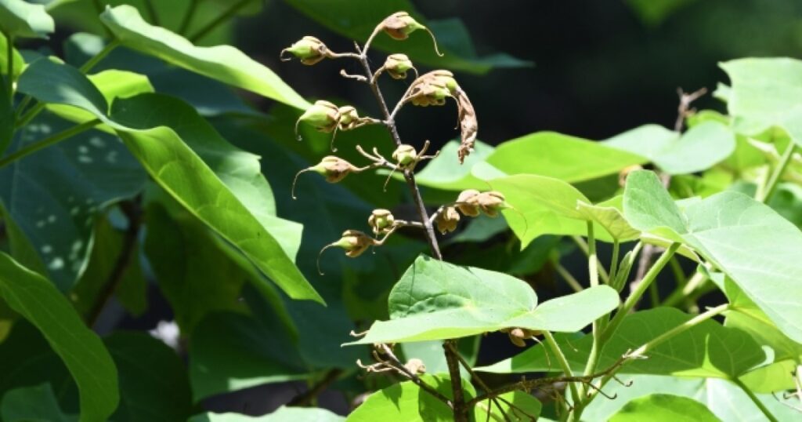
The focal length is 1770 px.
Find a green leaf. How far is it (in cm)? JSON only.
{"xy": [188, 170], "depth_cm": 136.0}
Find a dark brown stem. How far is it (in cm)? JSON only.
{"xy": [406, 172], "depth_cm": 114.8}
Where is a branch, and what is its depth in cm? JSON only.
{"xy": [315, 389], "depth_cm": 176.8}
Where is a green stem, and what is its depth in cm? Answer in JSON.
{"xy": [596, 324], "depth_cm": 121.1}
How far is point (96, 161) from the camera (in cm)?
174.1
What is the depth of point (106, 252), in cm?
214.3
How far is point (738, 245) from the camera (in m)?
1.163
